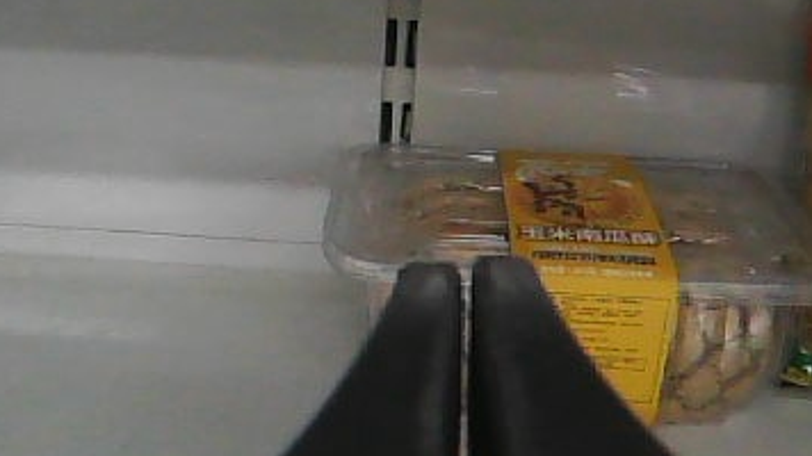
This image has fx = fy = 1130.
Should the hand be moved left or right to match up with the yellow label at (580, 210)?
Confirmed: right.

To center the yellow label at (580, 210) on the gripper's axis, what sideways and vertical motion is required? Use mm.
It's 61 mm right and 194 mm down.

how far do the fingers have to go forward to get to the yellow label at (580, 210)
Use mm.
Roughly 385 mm.

